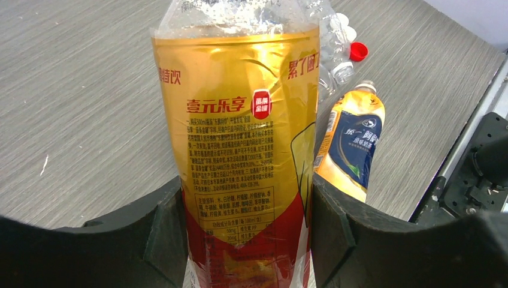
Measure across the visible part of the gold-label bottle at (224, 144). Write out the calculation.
Actual span ≈ 5.3 cm
Opposite edges: (171, 144), (313, 144)
Apparent span = 313 − 171 = 142 px
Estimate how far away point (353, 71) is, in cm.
37.8
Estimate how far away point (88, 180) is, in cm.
30.3
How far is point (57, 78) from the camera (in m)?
0.348
